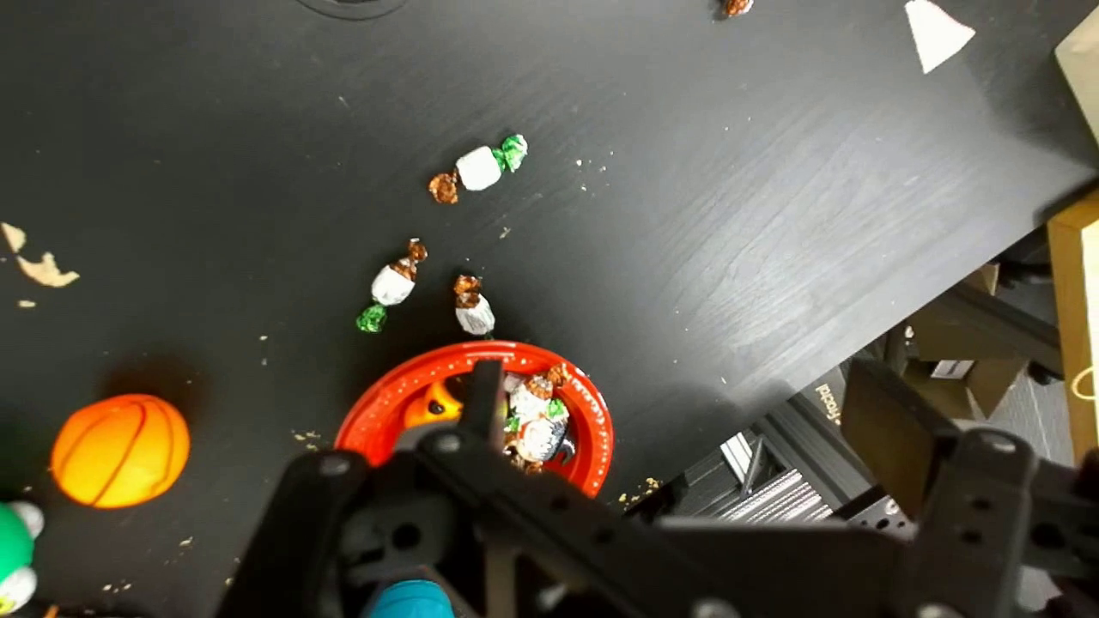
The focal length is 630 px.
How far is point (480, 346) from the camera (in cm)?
36.0
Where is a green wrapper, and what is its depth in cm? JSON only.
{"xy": [372, 318], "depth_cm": 38.7}
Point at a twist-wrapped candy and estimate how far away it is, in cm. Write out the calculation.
Pixel: (395, 281)
Edge pixels: (359, 328), (423, 245)
Size in pixels = sqrt((423 - 359)**2 + (328 - 245)**2) = 105 px
Real size ~ 6.6 cm
Distance = focal length * real size / size in pixels = 630 * 6.6 / 105 = 39.6 cm
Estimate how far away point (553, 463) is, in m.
0.428
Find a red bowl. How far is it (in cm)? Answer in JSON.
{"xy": [367, 436], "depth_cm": 37.0}
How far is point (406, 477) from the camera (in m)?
0.112
